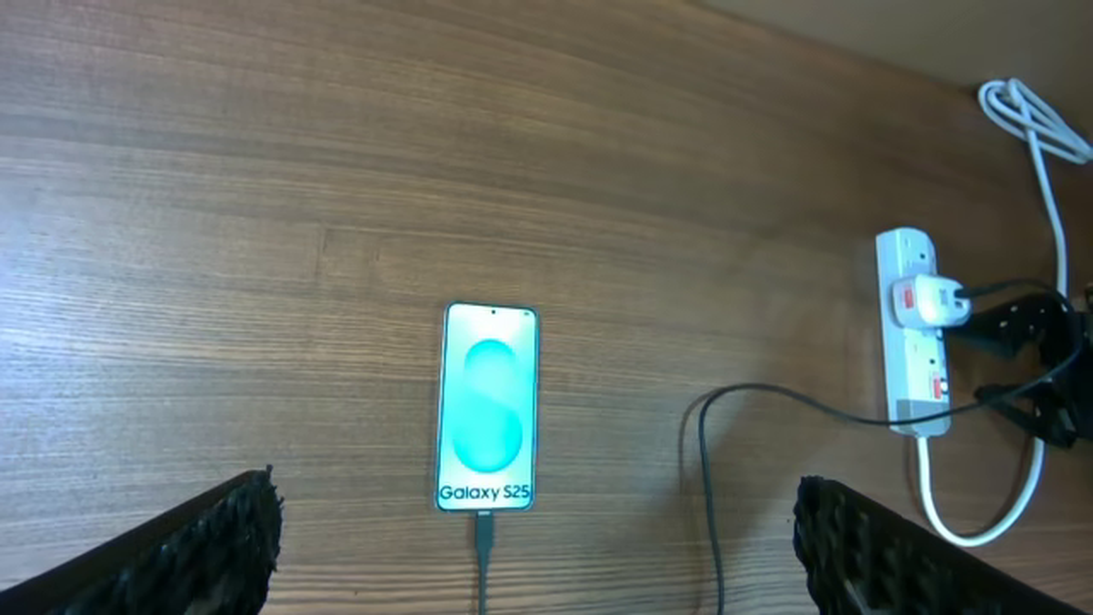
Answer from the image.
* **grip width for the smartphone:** 7.0 cm
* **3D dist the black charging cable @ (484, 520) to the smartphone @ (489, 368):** 10.7 cm
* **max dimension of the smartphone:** 14.6 cm
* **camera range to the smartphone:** 40.4 cm
